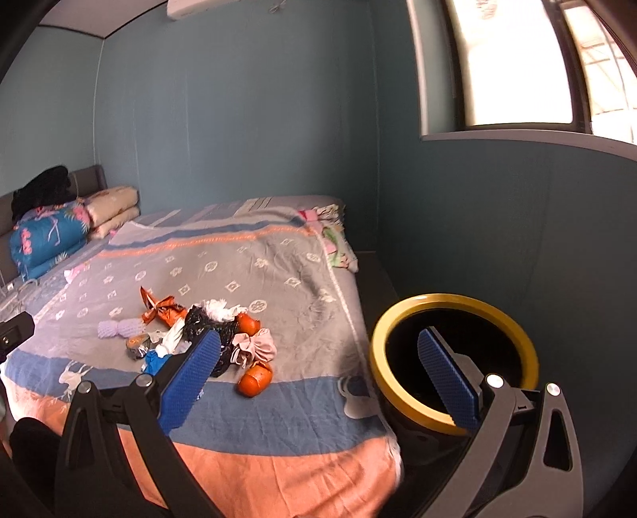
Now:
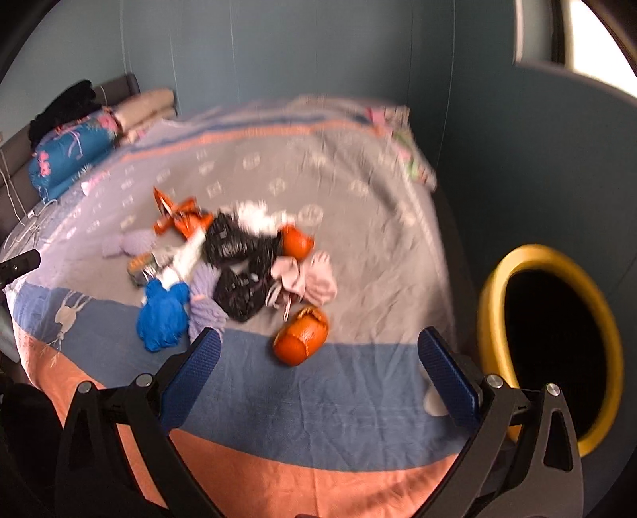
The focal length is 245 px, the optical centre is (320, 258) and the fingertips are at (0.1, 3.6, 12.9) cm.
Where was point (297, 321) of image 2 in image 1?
[251, 368]
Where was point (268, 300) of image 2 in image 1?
[232, 359]
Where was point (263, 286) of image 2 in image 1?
[228, 351]
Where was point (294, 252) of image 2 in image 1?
[246, 330]
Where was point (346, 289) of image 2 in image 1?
[284, 351]
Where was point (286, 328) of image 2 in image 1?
[245, 373]
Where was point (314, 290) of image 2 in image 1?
[260, 351]
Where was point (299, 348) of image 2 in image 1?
[254, 382]
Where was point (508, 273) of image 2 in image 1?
[393, 320]
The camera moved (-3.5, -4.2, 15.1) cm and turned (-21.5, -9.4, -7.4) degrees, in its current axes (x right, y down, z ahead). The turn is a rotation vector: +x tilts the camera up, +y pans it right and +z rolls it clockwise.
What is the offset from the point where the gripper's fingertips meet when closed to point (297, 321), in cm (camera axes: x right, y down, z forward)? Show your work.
Match in image 1: (251, 368)
Lens distortion: too large to triangulate
Estimated depth ≈ 22.9 cm
Right of the camera = (x - centre x) * depth / focal length = (297 - 320) * 22.9 / 245 = -2.1 cm
Down from the camera = (y - centre y) * depth / focal length = (321 - 258) * 22.9 / 245 = 5.9 cm
Offset = (right, down, depth) - fingertips = (-2.1, 5.9, 22.9) - (0.1, 3.6, 12.9) = (-2.2, 2.3, 10.0) cm
Between the fingers? no
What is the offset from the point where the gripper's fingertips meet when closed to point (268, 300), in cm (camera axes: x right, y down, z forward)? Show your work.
Match in image 1: (232, 359)
Lens distortion: too large to triangulate
Estimated depth ≈ 25.1 cm
Right of the camera = (x - centre x) * depth / focal length = (268 - 320) * 25.1 / 245 = -5.3 cm
Down from the camera = (y - centre y) * depth / focal length = (300 - 258) * 25.1 / 245 = 4.3 cm
Offset = (right, down, depth) - fingertips = (-5.3, 4.3, 25.1) - (0.1, 3.6, 12.9) = (-5.4, 0.7, 12.2) cm
Between the fingers? no
